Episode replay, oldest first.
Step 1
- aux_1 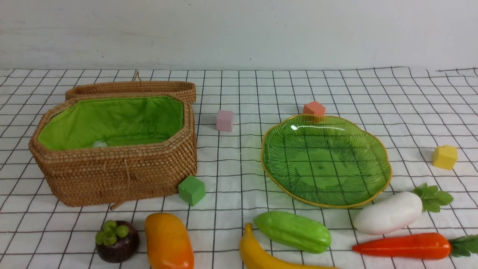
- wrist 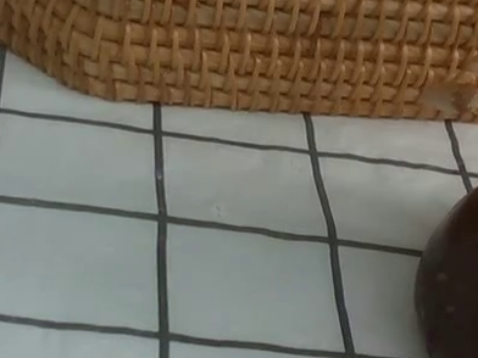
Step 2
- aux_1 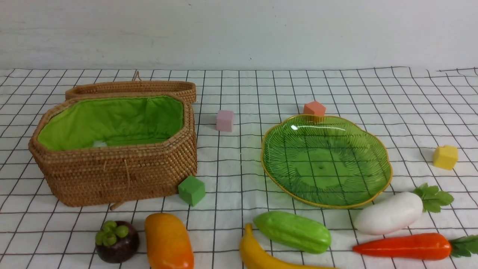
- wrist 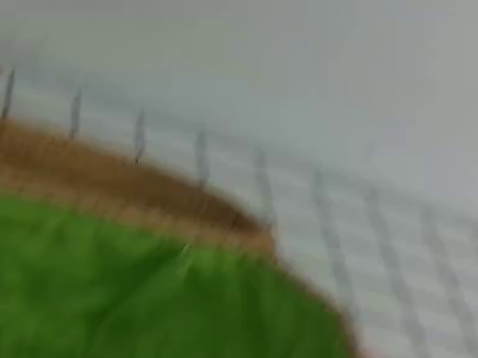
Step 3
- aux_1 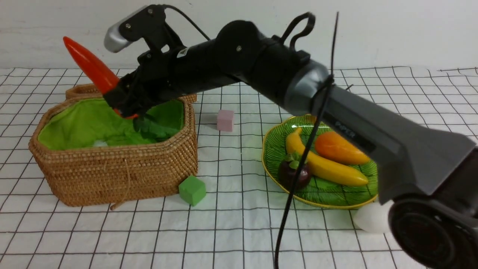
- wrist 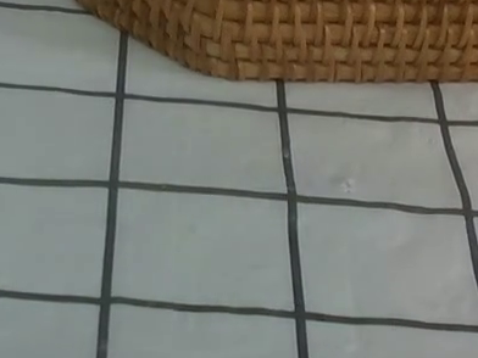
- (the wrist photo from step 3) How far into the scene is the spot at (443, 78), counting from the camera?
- approx. 14 in
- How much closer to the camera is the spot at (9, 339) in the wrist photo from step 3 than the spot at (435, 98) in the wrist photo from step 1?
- 4 in
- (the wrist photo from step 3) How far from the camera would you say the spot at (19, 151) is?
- approx. 12 in
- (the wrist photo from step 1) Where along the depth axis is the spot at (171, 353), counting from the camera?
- approx. 11 in
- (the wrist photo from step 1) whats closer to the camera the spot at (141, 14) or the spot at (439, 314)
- the spot at (439, 314)
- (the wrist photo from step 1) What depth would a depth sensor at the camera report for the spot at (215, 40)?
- approx. 13 in
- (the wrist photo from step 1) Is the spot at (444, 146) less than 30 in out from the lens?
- yes
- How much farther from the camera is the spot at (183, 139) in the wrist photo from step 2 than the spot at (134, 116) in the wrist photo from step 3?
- 19 in
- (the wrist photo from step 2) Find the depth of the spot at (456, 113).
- approx. 34 in
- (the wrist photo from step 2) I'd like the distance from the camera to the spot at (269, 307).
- approx. 20 in
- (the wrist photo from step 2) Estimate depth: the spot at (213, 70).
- approx. 32 in
